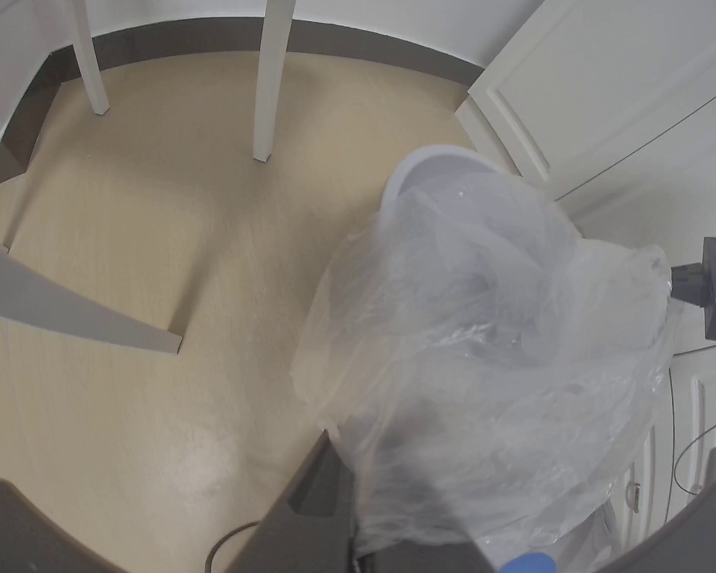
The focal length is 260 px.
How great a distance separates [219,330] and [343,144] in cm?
41.5

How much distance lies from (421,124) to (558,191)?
37.7 centimetres

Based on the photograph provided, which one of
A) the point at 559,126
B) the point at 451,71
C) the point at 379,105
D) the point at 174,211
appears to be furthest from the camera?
the point at 451,71

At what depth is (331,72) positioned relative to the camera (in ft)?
1.801

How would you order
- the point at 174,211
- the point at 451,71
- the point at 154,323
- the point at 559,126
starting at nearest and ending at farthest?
the point at 154,323, the point at 174,211, the point at 559,126, the point at 451,71

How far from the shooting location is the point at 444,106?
678mm

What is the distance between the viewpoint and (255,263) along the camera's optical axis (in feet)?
1.187

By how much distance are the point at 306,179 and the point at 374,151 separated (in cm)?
17.7

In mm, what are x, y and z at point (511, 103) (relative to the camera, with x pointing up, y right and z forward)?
(450, 380, 499)

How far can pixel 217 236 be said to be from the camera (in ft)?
1.153

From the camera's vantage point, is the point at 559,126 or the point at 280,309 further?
the point at 559,126

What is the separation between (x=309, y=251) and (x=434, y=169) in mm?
240

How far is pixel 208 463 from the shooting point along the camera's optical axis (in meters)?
0.265

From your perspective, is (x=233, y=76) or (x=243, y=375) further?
(x=233, y=76)

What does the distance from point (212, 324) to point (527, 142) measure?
2.432 ft

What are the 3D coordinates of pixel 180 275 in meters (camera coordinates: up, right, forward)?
(0.015, -0.247, 0.318)

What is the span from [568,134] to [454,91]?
499 millimetres

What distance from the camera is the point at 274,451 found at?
0.299 meters

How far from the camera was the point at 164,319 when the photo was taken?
0.972 ft

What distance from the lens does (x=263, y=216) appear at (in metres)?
0.385

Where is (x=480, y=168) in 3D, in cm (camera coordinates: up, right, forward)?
(11.8, 12.3, 23.2)

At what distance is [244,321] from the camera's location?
1.099 ft
